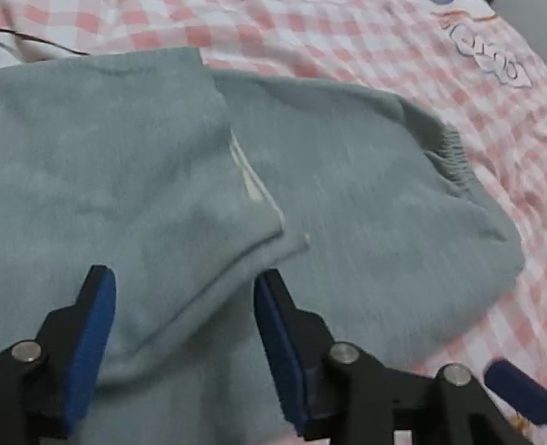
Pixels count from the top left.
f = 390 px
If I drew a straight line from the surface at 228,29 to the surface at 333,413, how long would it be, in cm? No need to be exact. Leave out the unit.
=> 24
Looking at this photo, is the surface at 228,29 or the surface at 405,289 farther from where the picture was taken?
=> surface at 228,29
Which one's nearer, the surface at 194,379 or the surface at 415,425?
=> surface at 415,425
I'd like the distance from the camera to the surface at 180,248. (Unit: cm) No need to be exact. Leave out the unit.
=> 14
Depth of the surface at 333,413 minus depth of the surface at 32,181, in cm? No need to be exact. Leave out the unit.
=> -6
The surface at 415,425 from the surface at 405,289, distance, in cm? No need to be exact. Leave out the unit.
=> 12
